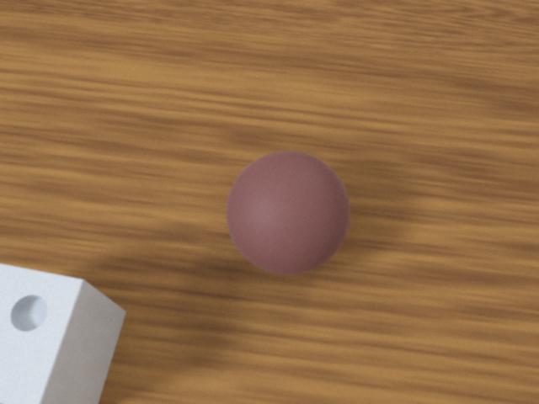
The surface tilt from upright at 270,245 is 37°.
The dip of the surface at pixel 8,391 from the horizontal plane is 0°.
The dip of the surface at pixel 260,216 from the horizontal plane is 37°.
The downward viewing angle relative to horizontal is 66°.
